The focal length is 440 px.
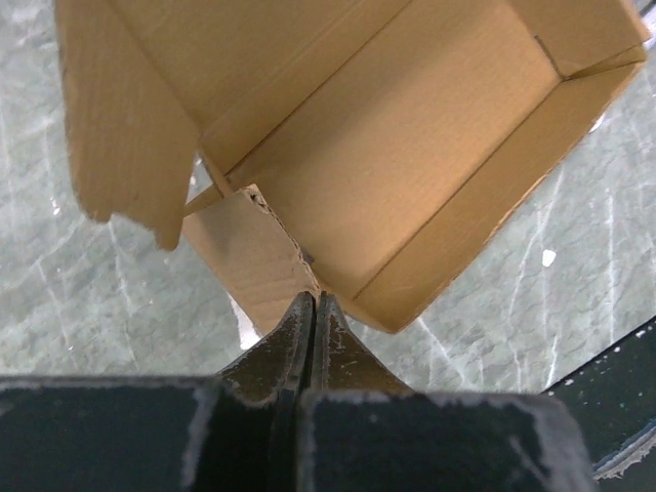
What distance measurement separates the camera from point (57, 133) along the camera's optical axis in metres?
0.19

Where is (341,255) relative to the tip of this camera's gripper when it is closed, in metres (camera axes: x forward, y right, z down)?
(0.069, 0.010, -0.014)

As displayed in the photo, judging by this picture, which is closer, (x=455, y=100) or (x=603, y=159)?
(x=455, y=100)

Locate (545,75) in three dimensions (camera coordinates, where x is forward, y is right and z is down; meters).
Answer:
(0.234, 0.117, -0.092)

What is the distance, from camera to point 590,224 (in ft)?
0.87

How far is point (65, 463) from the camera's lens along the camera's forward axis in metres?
0.03

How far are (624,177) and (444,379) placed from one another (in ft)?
0.56

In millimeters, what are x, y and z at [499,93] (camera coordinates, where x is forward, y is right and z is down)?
(229, 90, -80)

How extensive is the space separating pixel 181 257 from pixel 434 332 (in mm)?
138

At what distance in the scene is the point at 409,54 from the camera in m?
0.22

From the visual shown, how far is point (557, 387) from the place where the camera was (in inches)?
10.37

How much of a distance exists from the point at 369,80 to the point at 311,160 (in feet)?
0.16

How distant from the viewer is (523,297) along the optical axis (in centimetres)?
25.5

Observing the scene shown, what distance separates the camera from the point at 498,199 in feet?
0.69

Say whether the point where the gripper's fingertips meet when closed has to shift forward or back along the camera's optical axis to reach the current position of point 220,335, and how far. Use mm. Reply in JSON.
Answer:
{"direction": "forward", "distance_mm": 64}

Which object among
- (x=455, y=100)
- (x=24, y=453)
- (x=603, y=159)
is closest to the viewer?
(x=24, y=453)

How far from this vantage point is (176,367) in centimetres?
20.9

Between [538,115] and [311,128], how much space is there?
12.0cm

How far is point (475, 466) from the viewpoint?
0.03m

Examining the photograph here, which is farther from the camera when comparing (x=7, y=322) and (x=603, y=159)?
(x=603, y=159)

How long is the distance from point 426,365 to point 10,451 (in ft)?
0.75

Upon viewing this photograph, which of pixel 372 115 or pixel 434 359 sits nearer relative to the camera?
pixel 372 115

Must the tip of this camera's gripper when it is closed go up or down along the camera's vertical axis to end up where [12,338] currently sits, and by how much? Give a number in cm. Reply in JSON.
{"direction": "down", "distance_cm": 2.2}

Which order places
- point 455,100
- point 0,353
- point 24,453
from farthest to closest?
1. point 455,100
2. point 0,353
3. point 24,453

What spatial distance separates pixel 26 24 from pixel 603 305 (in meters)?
0.34

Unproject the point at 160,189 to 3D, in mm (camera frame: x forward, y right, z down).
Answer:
(126, -47, -16)

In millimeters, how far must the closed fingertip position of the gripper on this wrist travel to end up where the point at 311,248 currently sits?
69
